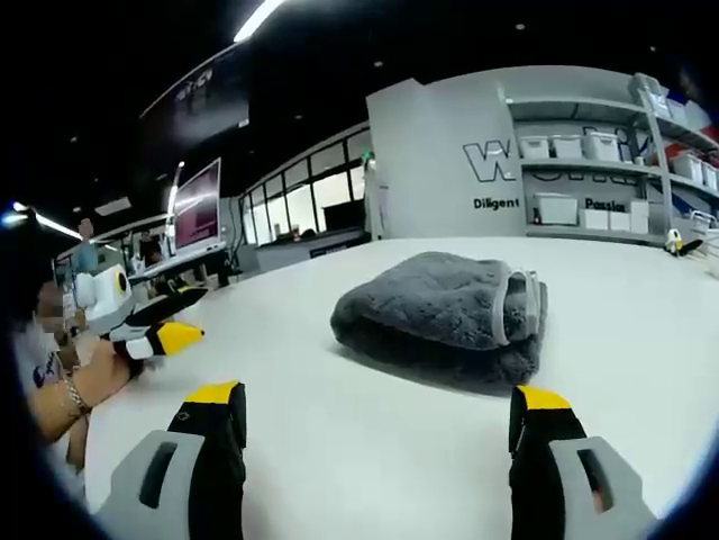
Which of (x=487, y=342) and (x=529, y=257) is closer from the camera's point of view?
(x=487, y=342)

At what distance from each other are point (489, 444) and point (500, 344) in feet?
0.21

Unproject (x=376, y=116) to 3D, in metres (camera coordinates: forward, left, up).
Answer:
(2.540, -0.040, 2.120)

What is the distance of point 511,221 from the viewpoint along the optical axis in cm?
218.1

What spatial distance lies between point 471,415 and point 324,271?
1.866ft

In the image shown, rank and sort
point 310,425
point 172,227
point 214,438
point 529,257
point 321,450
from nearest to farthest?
1. point 214,438
2. point 321,450
3. point 310,425
4. point 529,257
5. point 172,227

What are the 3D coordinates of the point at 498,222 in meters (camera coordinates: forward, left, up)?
(2.280, -1.349, 0.638)

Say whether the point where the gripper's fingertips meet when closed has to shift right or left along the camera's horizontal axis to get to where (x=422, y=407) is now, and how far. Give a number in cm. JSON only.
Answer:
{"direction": "right", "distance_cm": 2.2}

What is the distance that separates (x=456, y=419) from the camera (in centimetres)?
12.7

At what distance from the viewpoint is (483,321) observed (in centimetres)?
14.2

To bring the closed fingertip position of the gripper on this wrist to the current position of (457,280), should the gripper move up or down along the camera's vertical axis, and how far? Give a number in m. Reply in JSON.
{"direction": "up", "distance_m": 0.056}

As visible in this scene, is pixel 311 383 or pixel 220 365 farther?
pixel 220 365

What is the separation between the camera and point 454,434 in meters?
0.12

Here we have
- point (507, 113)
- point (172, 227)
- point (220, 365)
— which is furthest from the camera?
point (507, 113)

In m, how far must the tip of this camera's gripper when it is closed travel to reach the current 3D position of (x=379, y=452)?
0.05

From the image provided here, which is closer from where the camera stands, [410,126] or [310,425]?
[310,425]

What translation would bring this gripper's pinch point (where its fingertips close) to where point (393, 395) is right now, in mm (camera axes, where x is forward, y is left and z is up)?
(34, -3, -29)

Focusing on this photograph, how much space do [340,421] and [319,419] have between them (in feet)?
0.05

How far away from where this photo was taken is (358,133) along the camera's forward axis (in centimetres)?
353.5

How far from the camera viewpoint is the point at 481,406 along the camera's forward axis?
13.2 centimetres

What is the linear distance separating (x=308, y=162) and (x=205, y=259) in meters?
4.63

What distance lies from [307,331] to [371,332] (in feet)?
0.40

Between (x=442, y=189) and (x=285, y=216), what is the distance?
3.95m

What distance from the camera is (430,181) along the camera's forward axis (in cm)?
255.2

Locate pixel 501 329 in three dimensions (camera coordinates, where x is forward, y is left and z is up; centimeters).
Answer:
(13.4, -8.1, -3.0)

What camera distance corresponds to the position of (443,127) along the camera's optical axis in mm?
2250

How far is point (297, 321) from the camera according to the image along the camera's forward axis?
0.33 metres
